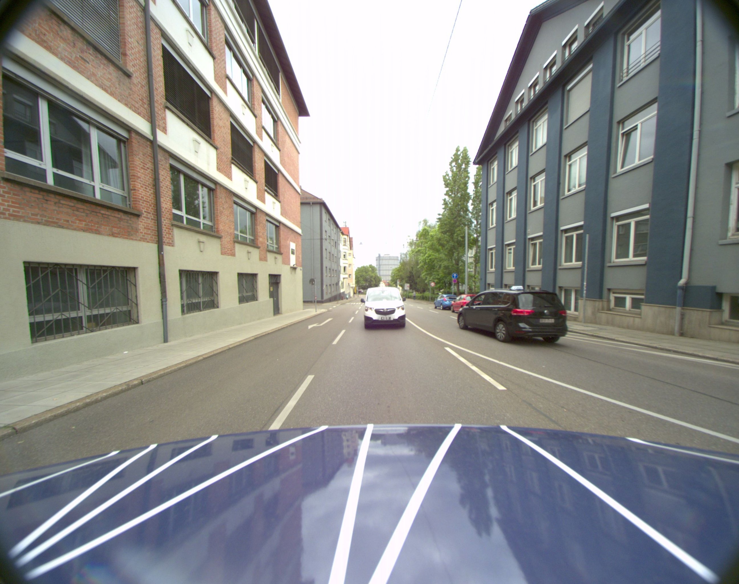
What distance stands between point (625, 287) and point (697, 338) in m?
3.05

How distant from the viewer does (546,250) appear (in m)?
15.3

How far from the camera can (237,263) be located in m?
12.6

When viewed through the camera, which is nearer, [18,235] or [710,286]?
[18,235]

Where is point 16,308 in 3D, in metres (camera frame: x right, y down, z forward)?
(-6.46, 0.26, 4.73)

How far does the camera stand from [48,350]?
522cm

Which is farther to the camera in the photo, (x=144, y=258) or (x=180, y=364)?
(x=144, y=258)

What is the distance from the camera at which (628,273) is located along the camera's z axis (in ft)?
34.7

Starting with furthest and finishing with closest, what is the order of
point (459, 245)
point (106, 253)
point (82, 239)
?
1. point (459, 245)
2. point (106, 253)
3. point (82, 239)

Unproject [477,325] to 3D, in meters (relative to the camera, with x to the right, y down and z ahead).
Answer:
(3.81, 1.08, 9.29)

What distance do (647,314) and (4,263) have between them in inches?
692

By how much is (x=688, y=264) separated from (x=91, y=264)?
17.1 m

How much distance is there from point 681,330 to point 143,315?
55.2ft

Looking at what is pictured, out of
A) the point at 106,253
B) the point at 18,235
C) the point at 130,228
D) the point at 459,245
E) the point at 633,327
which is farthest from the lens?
the point at 459,245

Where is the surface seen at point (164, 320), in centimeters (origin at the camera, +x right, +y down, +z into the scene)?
(-640, 79, 806)

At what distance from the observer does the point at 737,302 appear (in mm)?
7687

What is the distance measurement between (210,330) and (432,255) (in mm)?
36382

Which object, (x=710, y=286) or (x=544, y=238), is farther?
(x=544, y=238)

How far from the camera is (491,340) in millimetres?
8831

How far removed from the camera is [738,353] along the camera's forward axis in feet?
22.4

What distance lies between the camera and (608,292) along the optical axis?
37.9ft

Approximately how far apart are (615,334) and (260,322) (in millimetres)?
16599

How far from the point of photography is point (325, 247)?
3655 centimetres
